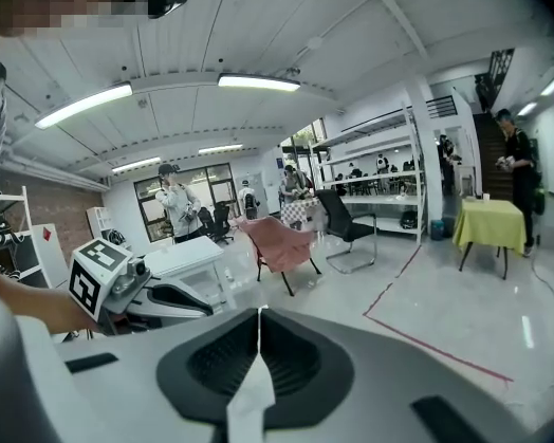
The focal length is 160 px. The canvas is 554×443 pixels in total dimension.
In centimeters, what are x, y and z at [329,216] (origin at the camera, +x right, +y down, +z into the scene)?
(65.4, -6.8, 197.5)

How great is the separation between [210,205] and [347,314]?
4927mm

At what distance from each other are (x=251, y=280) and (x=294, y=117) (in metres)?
3.721

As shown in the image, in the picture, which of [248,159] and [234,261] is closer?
[234,261]

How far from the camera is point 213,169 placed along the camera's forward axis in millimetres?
4817

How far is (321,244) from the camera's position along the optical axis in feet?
8.964

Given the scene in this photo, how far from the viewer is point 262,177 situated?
215.31 inches

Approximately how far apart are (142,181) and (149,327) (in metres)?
5.615

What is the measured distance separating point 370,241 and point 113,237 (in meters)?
5.702

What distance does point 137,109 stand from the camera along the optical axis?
63.30 inches

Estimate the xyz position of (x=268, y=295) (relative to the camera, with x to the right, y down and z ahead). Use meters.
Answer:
(-0.088, 0.802, 1.632)

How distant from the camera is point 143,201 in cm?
399.1

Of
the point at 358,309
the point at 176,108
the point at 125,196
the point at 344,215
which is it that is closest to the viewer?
the point at 358,309

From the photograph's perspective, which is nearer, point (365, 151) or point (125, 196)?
point (365, 151)

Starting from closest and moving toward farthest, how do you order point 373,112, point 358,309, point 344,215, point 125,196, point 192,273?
point 192,273, point 358,309, point 344,215, point 125,196, point 373,112

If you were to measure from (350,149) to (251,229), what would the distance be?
859.1cm

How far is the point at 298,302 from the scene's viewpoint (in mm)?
1427

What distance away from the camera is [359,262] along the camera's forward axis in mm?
1866

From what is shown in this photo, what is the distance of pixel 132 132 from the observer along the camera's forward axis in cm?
207.2

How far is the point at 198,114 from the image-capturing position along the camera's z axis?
2.432 meters

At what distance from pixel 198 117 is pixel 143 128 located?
1.048 meters

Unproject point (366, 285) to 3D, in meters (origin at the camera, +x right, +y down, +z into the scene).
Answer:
(0.893, 0.624, 1.428)

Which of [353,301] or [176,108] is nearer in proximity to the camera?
[353,301]
